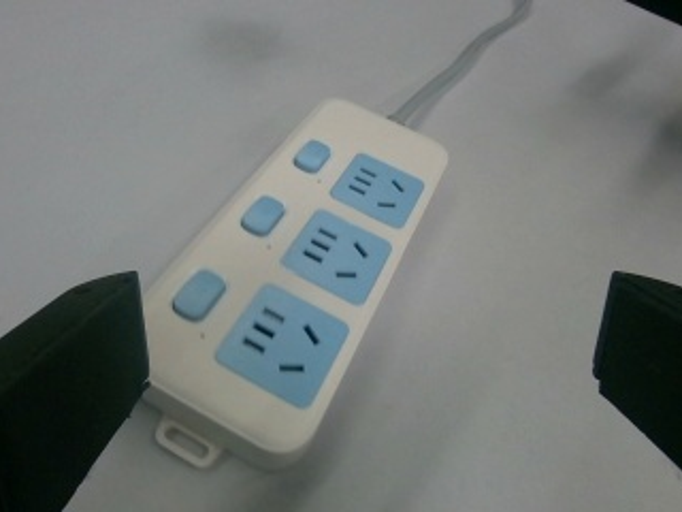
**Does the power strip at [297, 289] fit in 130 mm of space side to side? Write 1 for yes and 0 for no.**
1

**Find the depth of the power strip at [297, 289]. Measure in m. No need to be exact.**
0.17

